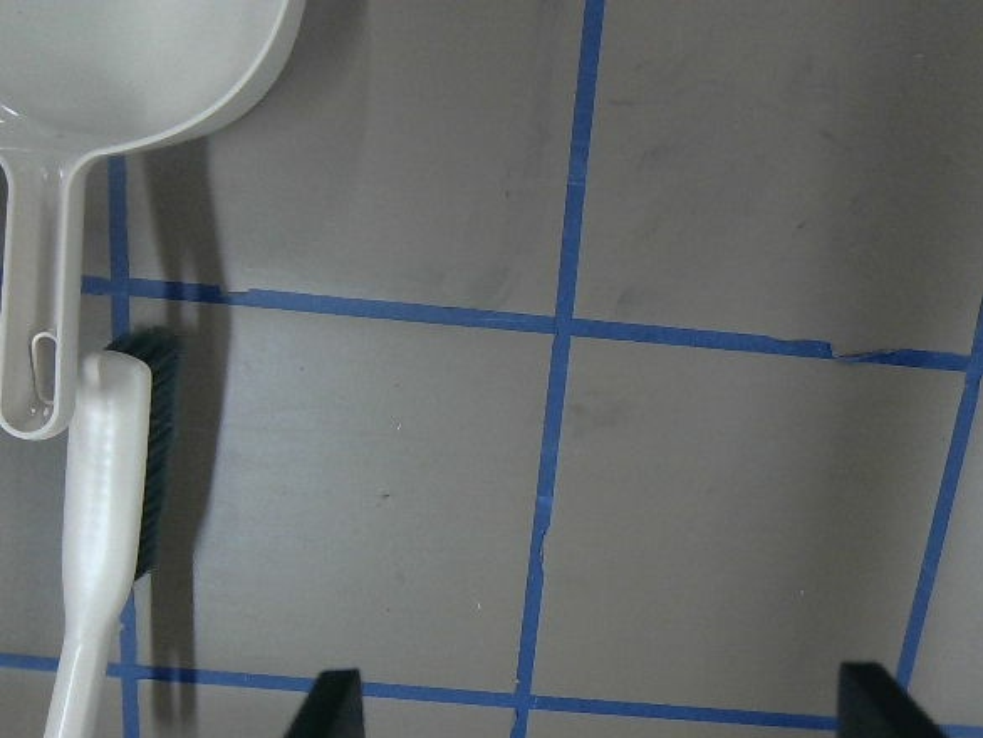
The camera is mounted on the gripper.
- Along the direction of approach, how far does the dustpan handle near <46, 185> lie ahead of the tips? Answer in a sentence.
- The remaining forward travel before the fingers are even with the dustpan handle near <46, 185> is 19.9cm.
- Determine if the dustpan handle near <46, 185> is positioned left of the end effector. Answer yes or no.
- Yes
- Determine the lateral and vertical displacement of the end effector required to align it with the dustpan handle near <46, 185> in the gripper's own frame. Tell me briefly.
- The gripper should go 23.5cm to the left and 13.6cm up.
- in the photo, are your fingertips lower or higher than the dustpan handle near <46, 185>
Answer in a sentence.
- In the photo, the fingertips appear lower than the dustpan handle near <46, 185>.
